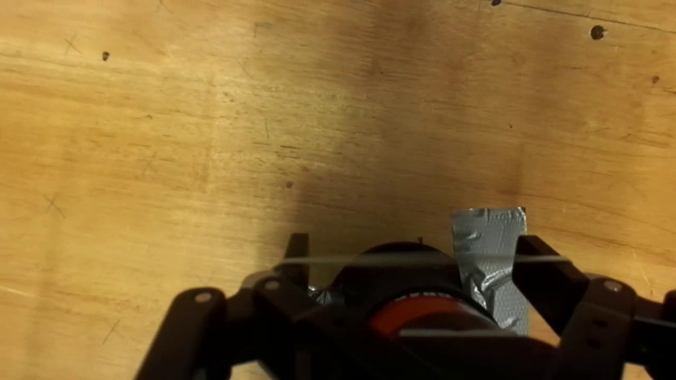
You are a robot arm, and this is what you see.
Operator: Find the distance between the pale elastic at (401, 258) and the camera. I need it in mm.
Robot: ~242 mm
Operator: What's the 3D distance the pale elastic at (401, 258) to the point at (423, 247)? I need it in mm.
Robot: ~21 mm
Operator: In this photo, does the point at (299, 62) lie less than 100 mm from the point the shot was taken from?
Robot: no
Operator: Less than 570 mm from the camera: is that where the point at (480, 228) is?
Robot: yes
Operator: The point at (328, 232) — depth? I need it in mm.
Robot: ~254 mm
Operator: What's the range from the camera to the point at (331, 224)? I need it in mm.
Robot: ~254 mm
